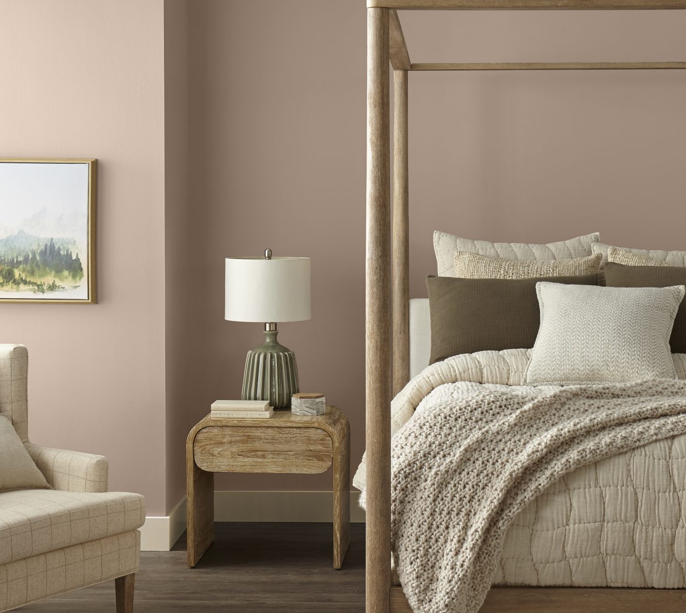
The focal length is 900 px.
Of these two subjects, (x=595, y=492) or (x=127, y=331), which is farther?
(x=127, y=331)

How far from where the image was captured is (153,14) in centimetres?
369

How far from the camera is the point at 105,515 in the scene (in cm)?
275

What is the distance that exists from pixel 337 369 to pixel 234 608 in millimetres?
1371

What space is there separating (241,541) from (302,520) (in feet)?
1.30

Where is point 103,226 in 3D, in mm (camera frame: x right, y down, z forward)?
(-1008, -336, 3746)

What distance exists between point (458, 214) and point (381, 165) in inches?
82.6

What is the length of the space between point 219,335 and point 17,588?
183cm

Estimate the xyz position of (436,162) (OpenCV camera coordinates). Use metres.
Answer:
(0.43, -0.66, 4.13)

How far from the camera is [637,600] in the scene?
2.10 m

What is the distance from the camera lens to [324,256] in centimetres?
415

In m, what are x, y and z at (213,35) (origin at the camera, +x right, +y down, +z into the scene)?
(-0.60, -1.25, 4.13)

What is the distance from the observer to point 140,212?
373 centimetres

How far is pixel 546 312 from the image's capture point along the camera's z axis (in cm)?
324

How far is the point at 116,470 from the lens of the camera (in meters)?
3.80

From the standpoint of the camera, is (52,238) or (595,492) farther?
(52,238)

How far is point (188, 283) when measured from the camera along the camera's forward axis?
4.16 m

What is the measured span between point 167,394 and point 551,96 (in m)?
2.18

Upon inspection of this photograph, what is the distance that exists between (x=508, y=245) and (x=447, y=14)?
113cm

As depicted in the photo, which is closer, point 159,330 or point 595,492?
point 595,492

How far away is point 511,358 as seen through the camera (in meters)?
3.17
